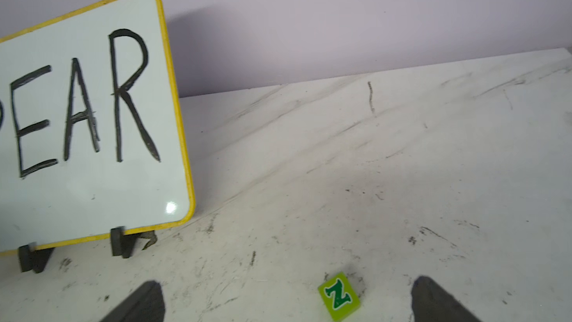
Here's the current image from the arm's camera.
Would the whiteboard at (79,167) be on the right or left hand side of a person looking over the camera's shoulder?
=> Left
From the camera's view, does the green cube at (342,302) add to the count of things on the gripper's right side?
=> Yes
